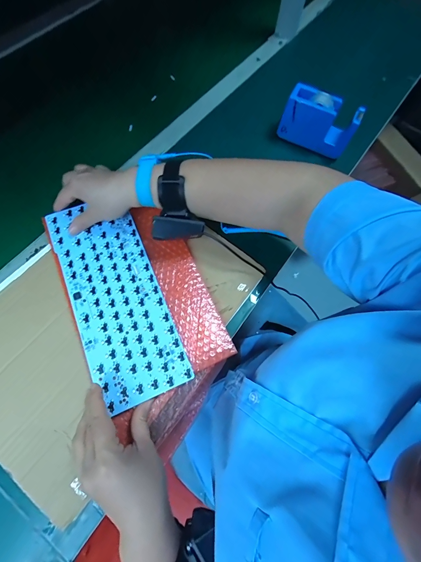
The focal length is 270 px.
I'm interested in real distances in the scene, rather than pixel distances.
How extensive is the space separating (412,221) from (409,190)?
4.182 ft

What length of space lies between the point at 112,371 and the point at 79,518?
6.52 inches

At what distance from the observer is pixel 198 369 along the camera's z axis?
34.9cm

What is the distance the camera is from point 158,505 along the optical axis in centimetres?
27.8

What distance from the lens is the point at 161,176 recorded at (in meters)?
0.338

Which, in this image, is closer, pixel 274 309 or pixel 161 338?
pixel 161 338

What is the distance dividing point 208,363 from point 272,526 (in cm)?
18.1

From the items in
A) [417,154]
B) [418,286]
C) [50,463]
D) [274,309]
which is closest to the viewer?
[418,286]

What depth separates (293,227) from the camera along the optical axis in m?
0.324

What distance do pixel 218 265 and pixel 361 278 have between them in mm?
211

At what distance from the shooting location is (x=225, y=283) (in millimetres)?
408

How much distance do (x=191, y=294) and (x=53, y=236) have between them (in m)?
0.228

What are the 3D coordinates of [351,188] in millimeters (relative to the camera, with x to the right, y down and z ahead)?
(152, -99, 286)

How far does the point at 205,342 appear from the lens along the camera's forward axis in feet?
1.182

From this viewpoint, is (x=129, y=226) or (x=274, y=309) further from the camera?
(x=274, y=309)

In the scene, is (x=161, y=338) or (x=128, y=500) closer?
(x=128, y=500)

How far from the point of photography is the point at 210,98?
55.8cm

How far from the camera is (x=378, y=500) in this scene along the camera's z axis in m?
0.164

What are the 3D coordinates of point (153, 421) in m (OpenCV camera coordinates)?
(-0.073, 0.178, 0.336)

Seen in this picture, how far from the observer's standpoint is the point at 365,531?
0.155 metres

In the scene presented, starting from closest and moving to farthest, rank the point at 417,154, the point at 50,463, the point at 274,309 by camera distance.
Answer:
the point at 50,463, the point at 274,309, the point at 417,154

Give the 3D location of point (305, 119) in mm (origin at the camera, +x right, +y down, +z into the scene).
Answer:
(169, -287, 473)

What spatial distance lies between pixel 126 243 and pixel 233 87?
44.3 centimetres
